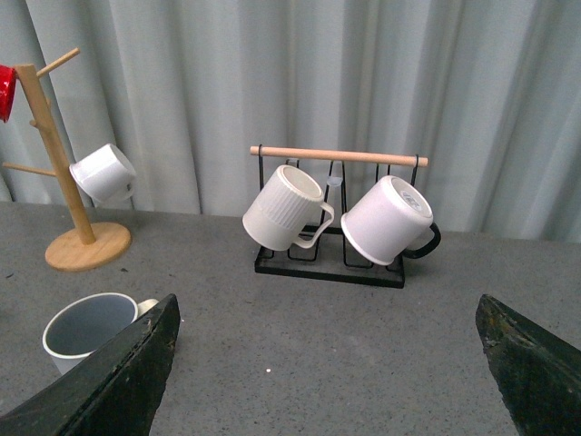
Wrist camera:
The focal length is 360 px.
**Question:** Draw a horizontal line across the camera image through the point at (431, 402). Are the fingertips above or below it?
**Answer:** The fingertips appear above the point at (431, 402) in the camera image.

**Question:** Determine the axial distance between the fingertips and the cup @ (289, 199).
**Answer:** Estimated 13.7 inches.

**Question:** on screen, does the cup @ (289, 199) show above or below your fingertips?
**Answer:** In the 2D image, the cup @ (289, 199) is above the fingertips.

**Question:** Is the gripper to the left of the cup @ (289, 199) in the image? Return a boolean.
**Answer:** false

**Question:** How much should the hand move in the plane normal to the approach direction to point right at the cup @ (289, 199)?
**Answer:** It's 0.5 inches to the left and 5.5 inches down in the gripper's frame.

